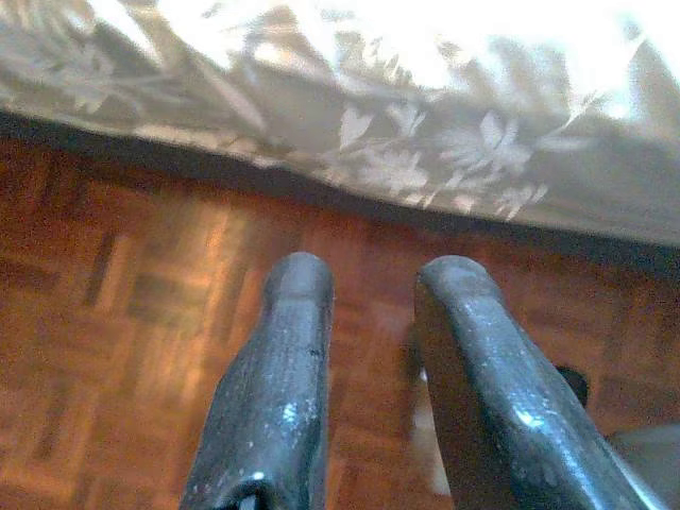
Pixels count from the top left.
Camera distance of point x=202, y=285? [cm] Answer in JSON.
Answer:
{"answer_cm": 71.5}
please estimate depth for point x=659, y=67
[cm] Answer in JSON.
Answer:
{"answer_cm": 25.8}
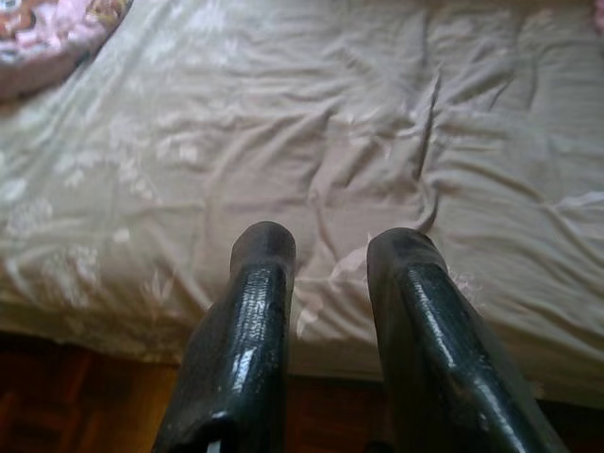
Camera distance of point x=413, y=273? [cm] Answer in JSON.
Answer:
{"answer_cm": 7.1}
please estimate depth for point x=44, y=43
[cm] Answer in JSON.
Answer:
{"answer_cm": 64.5}
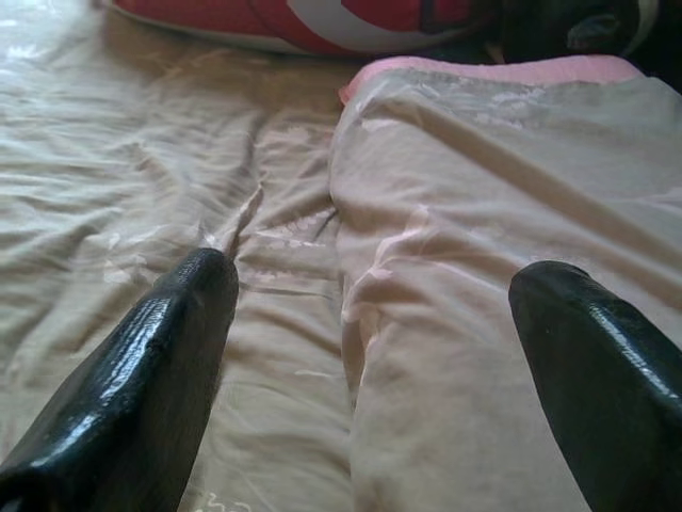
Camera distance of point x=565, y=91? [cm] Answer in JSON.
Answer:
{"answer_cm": 47.1}
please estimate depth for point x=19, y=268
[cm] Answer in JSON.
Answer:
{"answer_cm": 36.9}
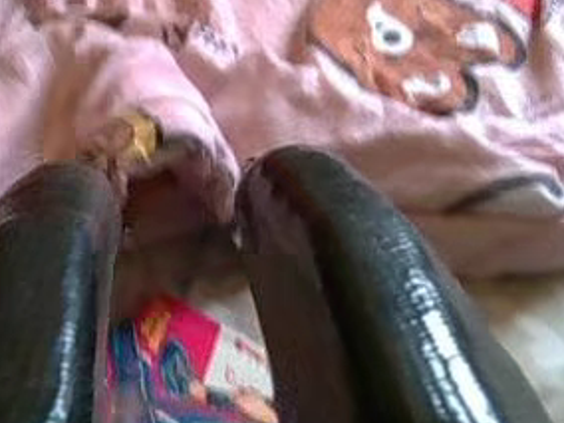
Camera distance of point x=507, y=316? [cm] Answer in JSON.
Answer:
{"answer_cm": 52.8}
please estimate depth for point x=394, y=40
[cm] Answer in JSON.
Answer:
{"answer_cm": 72.9}
